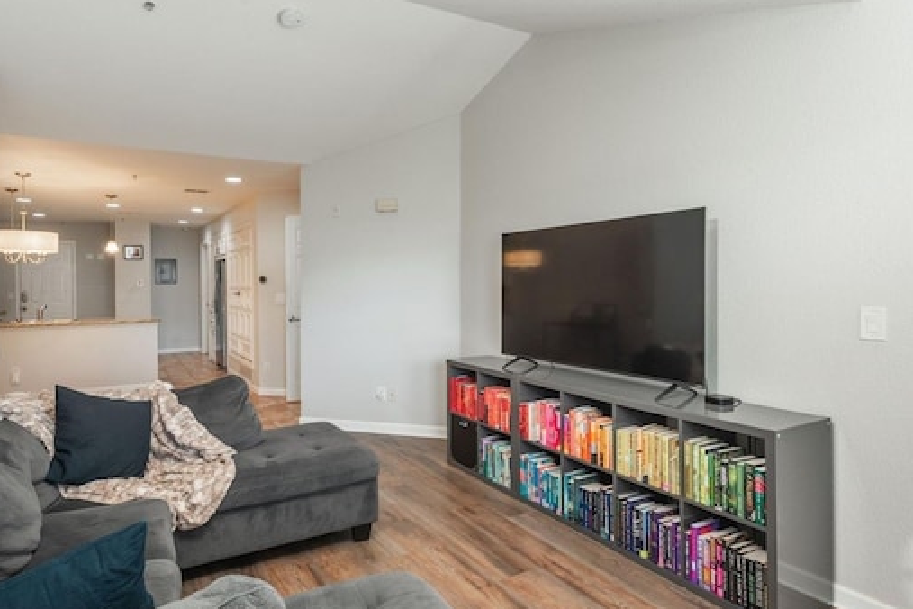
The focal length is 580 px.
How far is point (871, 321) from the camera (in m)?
2.24
